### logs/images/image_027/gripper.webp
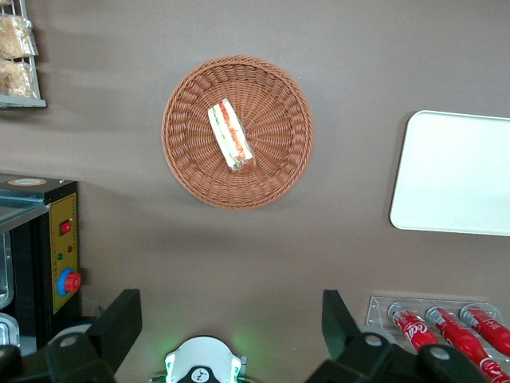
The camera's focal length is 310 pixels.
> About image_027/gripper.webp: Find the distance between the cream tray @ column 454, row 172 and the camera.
Its depth is about 69.4 cm.
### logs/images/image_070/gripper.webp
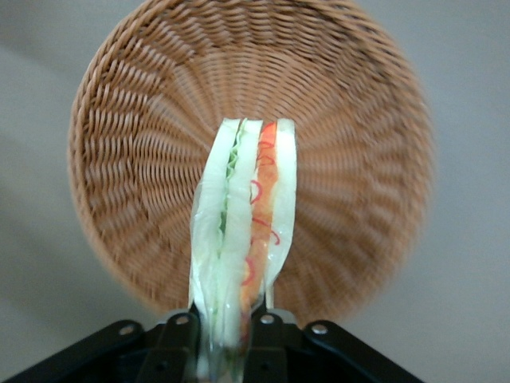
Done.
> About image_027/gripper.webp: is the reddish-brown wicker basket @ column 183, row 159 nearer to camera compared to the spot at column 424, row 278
Yep
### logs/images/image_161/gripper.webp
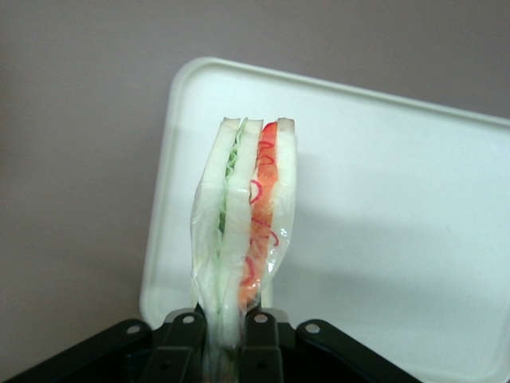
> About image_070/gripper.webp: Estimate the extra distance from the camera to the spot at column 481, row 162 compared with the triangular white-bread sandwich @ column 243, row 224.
The spot at column 481, row 162 is 13.2 cm farther back.
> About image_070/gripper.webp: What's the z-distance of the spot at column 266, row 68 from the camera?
27.0 cm from the camera.
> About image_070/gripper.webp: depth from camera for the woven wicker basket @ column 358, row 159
Depth: 26.9 cm.
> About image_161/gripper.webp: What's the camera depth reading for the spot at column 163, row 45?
That's 27.8 cm.
